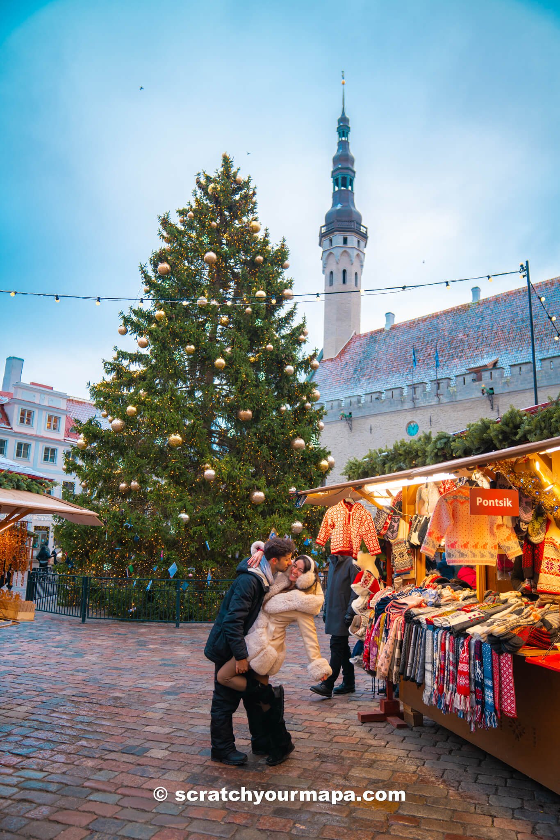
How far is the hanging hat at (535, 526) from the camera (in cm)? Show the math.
Edges: (539, 503), (535, 543)
True span ≈ 37.3 cm
Span in pixels = √((539 - 535)² + (543 - 503)²) = 40 px
Focal length ≈ 560 px
Depth = focal length · true span / span in pixels = 560 · 37.3 / 40 = 522.2 cm
